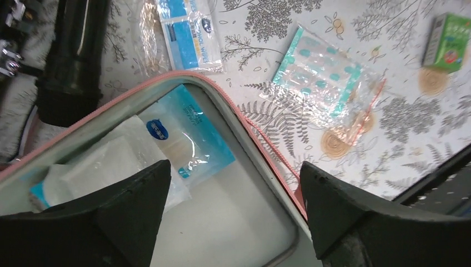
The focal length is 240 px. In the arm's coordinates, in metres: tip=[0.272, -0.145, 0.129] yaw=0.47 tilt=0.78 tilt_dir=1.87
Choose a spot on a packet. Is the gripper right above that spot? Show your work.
Packet: at (190, 142)
Where the gripper would land: (218, 143)
Error right in the picture ≈ -0.028 m
Error up in the picture ≈ 0.002 m
Picture right, in the arm's axes = (cos(yaw), sin(yaw)) = (cos(0.47), sin(0.47)) = (0.892, 0.453)
Picture up, in the arm's axes = (-sin(yaw), cos(yaw)) = (-0.453, 0.892)
Move = error right · picture right + error up · picture up = -0.028 · (0.892, 0.453) + 0.002 · (-0.453, 0.892) = (-0.026, -0.011) m
New position = tip + move = (0.272, -0.145) + (-0.026, -0.011) = (0.246, -0.156) m
Distance to move = √((-0.026)² + (-0.011)²) = 0.028 m
Lined up (within 0.02 m)? 0.028 ≥ 0.02, so no
